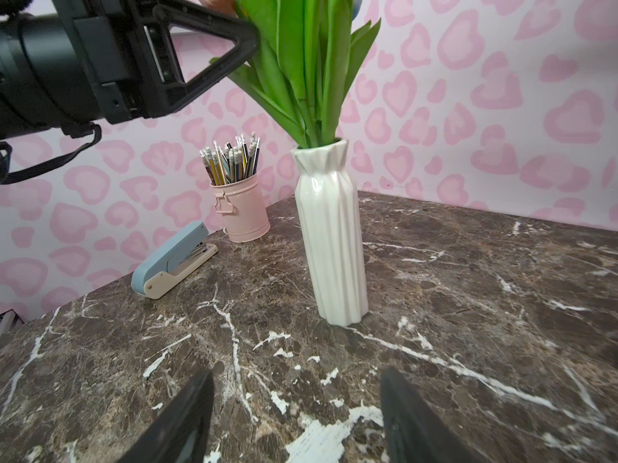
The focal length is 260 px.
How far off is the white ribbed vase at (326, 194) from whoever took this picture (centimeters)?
23.0
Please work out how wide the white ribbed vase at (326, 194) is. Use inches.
2.3
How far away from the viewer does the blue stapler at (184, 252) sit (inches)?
17.7
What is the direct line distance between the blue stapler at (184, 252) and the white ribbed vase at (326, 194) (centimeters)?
31.7
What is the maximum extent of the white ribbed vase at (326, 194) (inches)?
7.1
